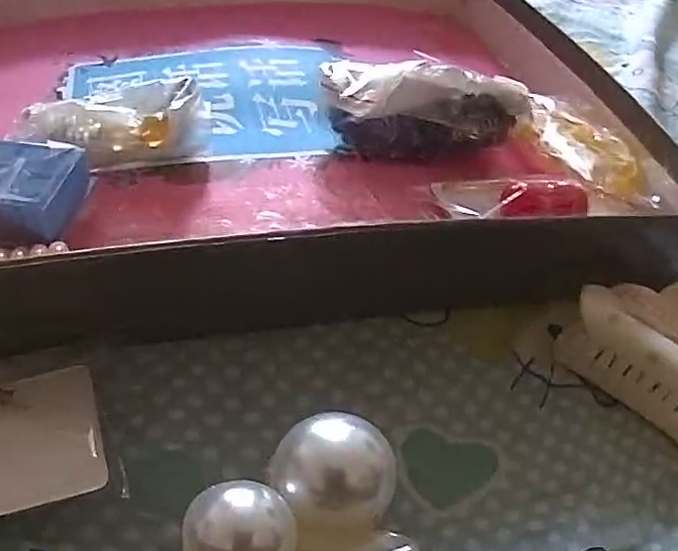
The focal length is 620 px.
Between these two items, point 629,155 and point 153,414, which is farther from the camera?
point 629,155

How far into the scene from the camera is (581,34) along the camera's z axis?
36.0 cm

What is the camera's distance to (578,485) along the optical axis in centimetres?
15.0

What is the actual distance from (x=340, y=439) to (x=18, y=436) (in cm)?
7.1

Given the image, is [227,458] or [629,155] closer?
[227,458]

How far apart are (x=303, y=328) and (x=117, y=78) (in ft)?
0.479

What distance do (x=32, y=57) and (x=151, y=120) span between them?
0.372 ft

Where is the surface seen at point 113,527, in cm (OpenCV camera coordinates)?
(-4.8, 5.2, 11.8)

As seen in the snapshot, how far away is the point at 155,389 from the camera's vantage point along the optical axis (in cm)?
14.4

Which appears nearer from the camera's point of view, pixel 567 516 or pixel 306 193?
pixel 567 516

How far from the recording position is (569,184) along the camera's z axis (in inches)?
7.88

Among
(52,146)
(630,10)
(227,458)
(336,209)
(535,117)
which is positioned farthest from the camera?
(630,10)

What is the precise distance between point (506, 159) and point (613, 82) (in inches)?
2.90

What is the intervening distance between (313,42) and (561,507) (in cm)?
22.9

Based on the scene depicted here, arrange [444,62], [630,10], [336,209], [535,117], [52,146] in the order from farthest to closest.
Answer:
1. [630,10]
2. [444,62]
3. [535,117]
4. [336,209]
5. [52,146]

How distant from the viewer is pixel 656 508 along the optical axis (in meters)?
0.148

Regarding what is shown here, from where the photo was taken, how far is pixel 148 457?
13.2 cm

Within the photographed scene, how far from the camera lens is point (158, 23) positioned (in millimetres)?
280

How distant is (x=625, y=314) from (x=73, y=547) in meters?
0.157

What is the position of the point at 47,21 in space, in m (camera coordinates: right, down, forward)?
(-0.142, -0.134, 0.272)

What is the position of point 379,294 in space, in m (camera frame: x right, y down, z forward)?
(0.011, 0.005, 0.163)

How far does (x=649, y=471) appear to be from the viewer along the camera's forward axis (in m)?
0.157

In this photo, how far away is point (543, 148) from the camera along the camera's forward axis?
0.729 ft
